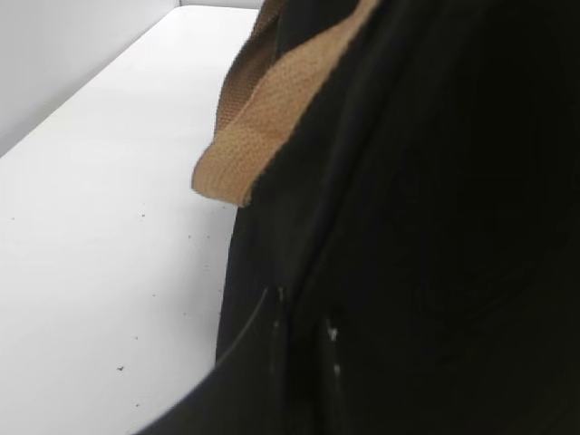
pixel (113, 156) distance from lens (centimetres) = 29.6
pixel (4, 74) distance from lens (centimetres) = 31.6
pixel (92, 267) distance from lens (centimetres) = 22.5
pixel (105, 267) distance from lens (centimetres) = 22.6
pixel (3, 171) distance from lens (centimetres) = 27.7
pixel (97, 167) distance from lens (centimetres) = 28.6
